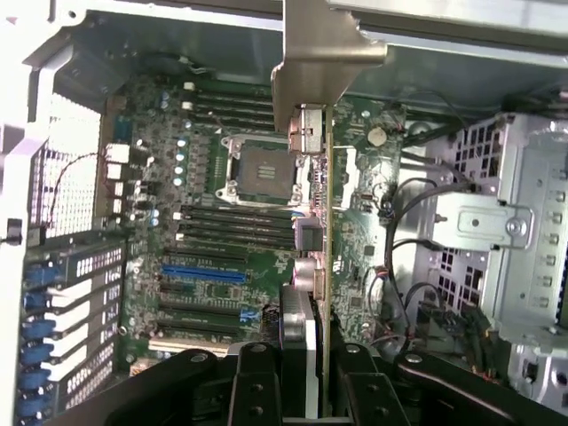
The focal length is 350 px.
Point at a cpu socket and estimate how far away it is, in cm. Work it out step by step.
Position in the image: (267, 177)
Edge pixels: (261, 206), (267, 137)
Apparent size = √((267 - 261)² + (206 - 137)²) = 69 px
True size ≈ 7.5 cm
Depth = focal length × true size / apparent size = 350 × 7.5 / 69 = 38.0 cm
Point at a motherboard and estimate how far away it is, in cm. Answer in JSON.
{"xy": [214, 200], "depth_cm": 37.7}
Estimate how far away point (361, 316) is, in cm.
38.7
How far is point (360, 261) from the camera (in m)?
0.384
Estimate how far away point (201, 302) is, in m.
0.383
